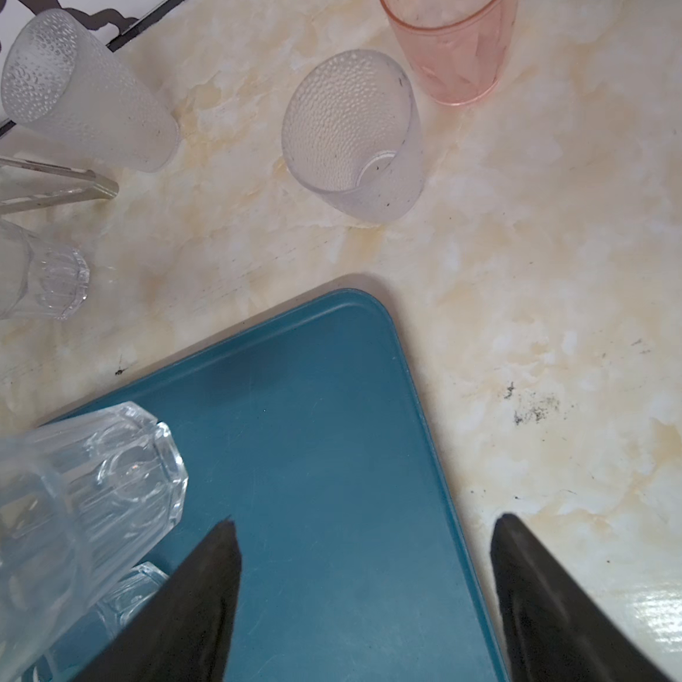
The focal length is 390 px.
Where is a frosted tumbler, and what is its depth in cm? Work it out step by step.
Location: (74, 95)
Endpoints: (56, 140), (122, 63)
Span in pixels = sqrt((122 - 56)^2 + (140 - 63)^2) = 101 px
Physical span ≈ 7.0 cm
Depth = focal length * physical span / span in pixels = 390 * 7.0 / 101 = 27.0 cm
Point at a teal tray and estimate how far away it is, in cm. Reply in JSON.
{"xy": [293, 412], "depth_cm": 27.9}
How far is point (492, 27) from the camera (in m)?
0.200
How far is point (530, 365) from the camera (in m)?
0.235
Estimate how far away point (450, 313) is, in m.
0.254
